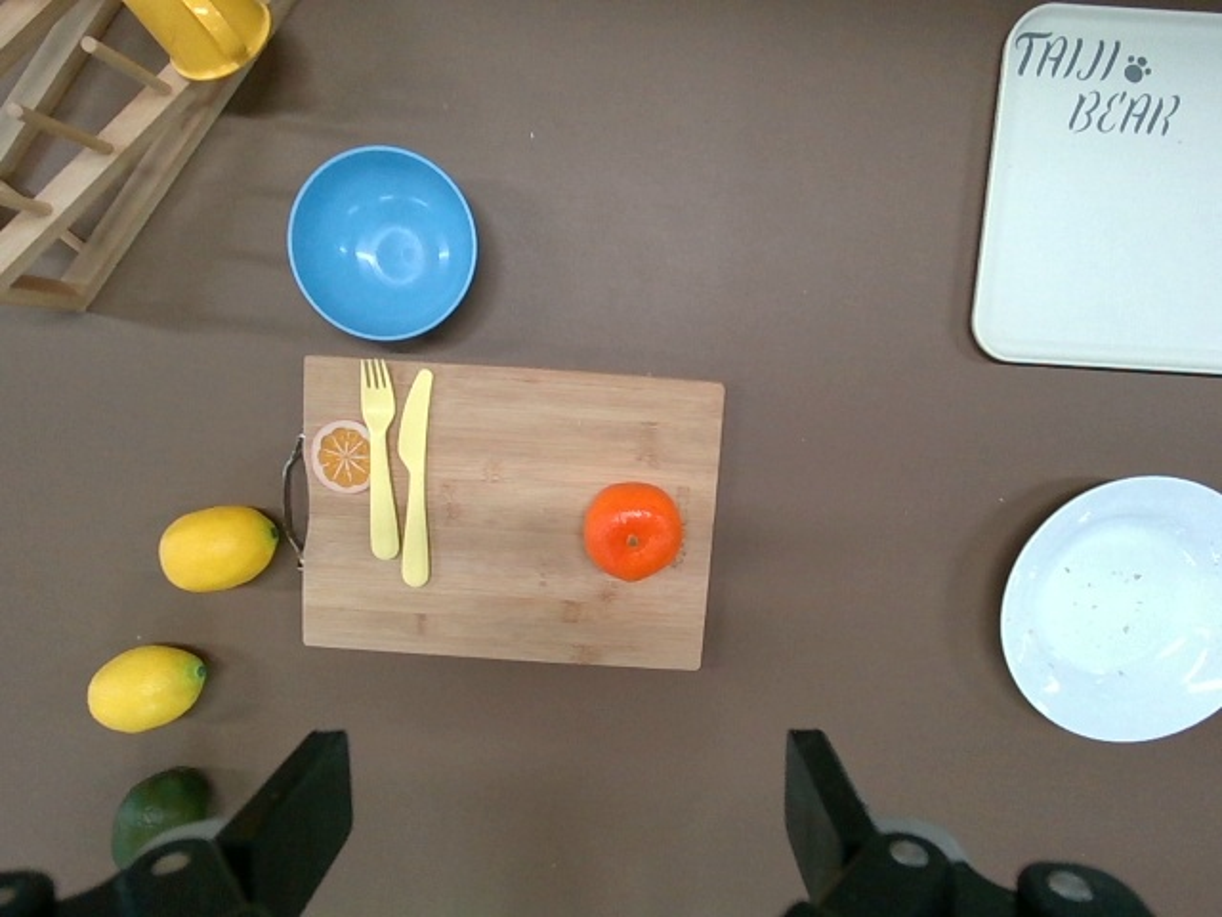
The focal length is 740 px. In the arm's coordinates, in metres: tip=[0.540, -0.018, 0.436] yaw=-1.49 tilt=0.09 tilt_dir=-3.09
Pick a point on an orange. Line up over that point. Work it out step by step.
Orange: at (634, 524)
Where the gripper would land: (605, 452)
Error right in the picture ~ 0.021 m
Error up in the picture ~ -0.044 m
Picture right, in the arm's axes = (cos(yaw), sin(yaw)) = (cos(-1.49), sin(-1.49)) = (0.081, -0.997)
Picture up, in the arm's axes = (-sin(yaw), cos(yaw)) = (0.997, 0.081)
Move = error right * picture right + error up * picture up = 0.021 * (0.081, -0.997) + (-0.044) * (0.997, 0.081) = (-0.042, -0.025) m
Goal = tip + move = (0.540, -0.018) + (-0.042, -0.025) = (0.498, -0.043) m
Length of the move = sqrt((-0.042)**2 + (-0.025)**2) = 0.049 m
Lined up already (within 0.02 m)? 0.049 >= 0.02, so no
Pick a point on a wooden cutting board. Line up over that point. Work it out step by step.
Wooden cutting board: at (524, 440)
Where the gripper would land: (605, 452)
Error right in the picture ~ -0.064 m
Error up in the picture ~ 0.011 m
Picture right, in the arm's axes = (cos(yaw), sin(yaw)) = (cos(-1.49), sin(-1.49)) = (0.081, -0.997)
Picture up, in the arm's axes = (-sin(yaw), cos(yaw)) = (0.997, 0.081)
Move = error right * picture right + error up * picture up = -0.064 * (0.081, -0.997) + 0.011 * (0.997, 0.081) = (0.006, 0.065) m
Goal = tip + move = (0.540, -0.018) + (0.006, 0.065) = (0.546, 0.047) m
Length of the move = sqrt(0.006**2 + 0.065**2) = 0.065 m
Lined up already (within 0.02 m)? 0.065 >= 0.02, so no
